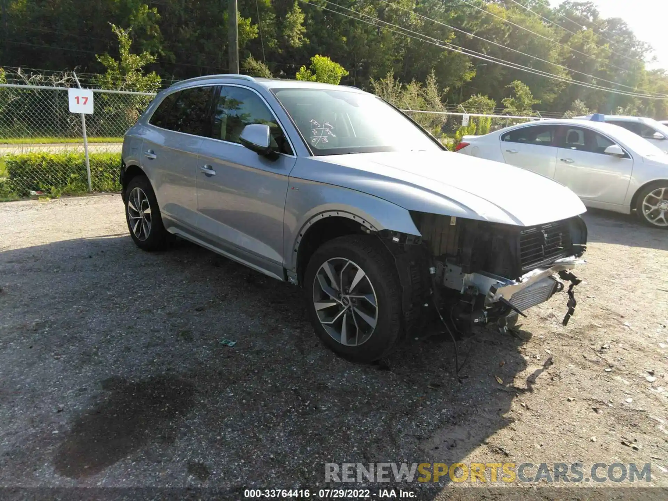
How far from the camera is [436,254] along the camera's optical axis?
120 inches

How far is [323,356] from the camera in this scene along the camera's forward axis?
11.5ft

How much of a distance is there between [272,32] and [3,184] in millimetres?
36306

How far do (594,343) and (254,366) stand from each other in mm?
2716

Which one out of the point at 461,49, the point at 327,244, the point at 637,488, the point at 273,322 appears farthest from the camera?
the point at 461,49

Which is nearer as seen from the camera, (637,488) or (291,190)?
(637,488)

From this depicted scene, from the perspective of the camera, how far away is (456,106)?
3259 cm

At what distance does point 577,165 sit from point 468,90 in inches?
2353

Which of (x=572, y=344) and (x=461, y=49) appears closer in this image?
(x=572, y=344)

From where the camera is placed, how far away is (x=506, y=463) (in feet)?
8.36

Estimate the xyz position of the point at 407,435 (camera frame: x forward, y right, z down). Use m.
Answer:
(2.71, 0.41, 1.05)

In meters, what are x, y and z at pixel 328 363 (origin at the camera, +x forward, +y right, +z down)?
(3.42, -0.04, 0.81)

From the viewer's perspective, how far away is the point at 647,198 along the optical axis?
7.64 m

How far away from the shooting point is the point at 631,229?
7648 millimetres

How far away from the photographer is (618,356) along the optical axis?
12.1ft

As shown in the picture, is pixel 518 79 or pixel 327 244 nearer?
pixel 327 244

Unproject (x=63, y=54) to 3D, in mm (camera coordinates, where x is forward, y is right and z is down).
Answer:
(35062, -19814, -14342)

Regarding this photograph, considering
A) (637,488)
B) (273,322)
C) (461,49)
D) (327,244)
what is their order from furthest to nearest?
(461,49)
(273,322)
(327,244)
(637,488)

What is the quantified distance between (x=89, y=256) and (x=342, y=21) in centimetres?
4639

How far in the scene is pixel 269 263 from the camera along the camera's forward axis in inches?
152

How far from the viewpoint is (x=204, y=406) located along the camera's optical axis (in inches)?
114

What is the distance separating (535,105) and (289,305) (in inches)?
2896

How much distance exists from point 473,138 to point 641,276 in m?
4.78
